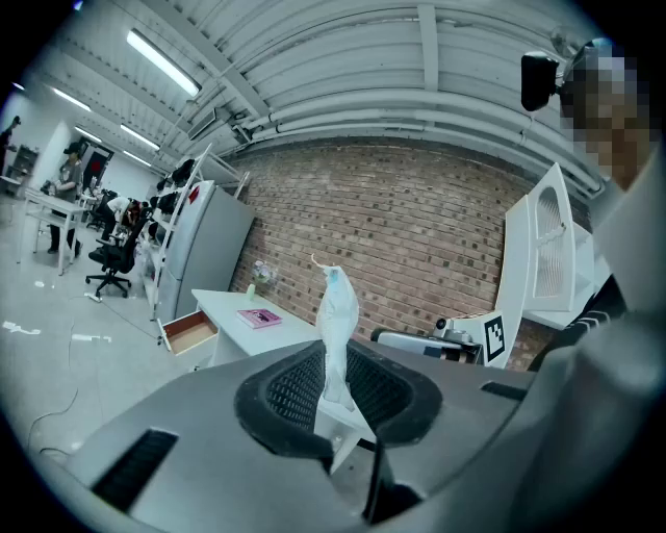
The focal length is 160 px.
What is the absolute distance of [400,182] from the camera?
1150mm

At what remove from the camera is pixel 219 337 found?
2.426ft

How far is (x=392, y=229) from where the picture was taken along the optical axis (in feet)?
3.632

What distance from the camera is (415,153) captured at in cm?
114.9

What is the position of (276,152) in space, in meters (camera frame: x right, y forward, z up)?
(-0.786, 1.799, 1.520)

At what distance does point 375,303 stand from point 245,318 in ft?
2.708

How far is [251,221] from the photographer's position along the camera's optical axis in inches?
59.61

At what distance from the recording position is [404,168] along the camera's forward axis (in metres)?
1.161

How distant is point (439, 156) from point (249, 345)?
190.9 cm

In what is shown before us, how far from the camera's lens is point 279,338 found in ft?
2.550

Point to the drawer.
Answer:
[191, 331]

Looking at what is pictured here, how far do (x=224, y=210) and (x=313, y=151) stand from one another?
1154 mm

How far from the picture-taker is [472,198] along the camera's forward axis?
0.930 meters

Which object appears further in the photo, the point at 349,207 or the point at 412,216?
the point at 349,207

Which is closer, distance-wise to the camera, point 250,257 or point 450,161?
point 450,161

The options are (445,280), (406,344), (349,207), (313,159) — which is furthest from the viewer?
(313,159)

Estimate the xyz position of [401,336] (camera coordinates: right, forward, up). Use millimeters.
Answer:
(79, 168, -86)

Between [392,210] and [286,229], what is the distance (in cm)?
95.6
